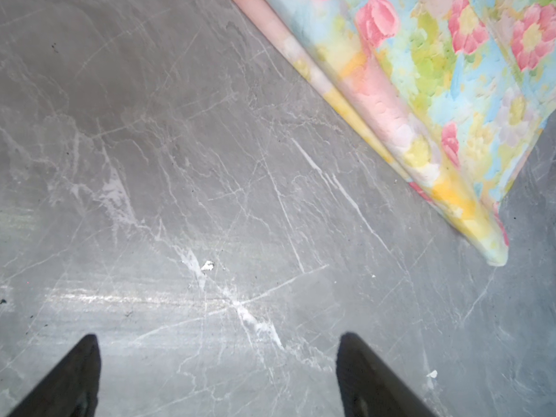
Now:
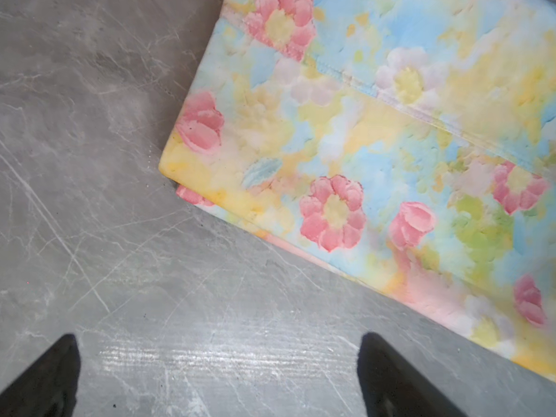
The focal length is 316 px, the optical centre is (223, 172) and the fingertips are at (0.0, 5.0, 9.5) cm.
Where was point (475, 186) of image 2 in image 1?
[436, 7]
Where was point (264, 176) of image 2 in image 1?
out of view
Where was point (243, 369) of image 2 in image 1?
[181, 154]
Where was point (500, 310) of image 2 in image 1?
[432, 138]
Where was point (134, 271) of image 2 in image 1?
out of view
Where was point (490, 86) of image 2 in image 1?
out of view
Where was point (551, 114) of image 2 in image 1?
out of view
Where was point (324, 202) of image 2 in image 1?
out of view
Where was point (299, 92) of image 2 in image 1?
out of view
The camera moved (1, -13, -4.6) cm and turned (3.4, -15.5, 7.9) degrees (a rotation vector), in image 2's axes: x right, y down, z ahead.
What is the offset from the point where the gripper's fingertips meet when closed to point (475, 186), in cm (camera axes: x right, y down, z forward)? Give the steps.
Match in image 1: (436, 7)
Lens distortion: small
Without the rotation = (436, 7) rotated by (-3.4, 15.5, -7.9) degrees = (547, -47)
Disparity in y = -47 - 186 = -233 px
Pixels from centre = -47 - 172 = -219 px
Depth = (focal length * move down - pixels from centre * move ahead) / disparity = (316 * (-13) - (-219) * (-4.6)) / (-233) = (-4108 - 1007.4) / (-233) = -5115.4 / (-233) = 22.0 cm
Right of the camera = (x - centre x) * depth / focal length = (475 - 223) * 22.0 / 316 = 17.5 cm
Down from the camera = (y - centre y) * depth / focal length = (186 - 172) * 22.0 / 316 = 1.0 cm
From the fingertips = (right, down, depth) - fingertips = (17.5, 1.0, 22.0) - (0.0, 5.0, 9.5) = (17.5, -4.0, 12.5) cm
If I closed now, would that point be between the fingertips? no
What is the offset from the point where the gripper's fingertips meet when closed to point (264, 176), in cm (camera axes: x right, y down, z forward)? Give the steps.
Match in image 1: out of view, so can't triangulate
Depth ≈ 19.7 cm
Right of the camera = (x - centre x) * depth / focal length = (264 - 223) * 19.7 / 316 = 2.6 cm
Down from the camera = (y - centre y) * depth / focal length = (176 - 172) * 19.7 / 316 = 0.2 cm
From the fingertips = (right, down, depth) - fingertips = (2.6, 0.2, 19.7) - (0.0, 5.0, 9.5) = (2.6, -4.8, 10.2) cm
If I closed now, would that point be between the fingertips? no
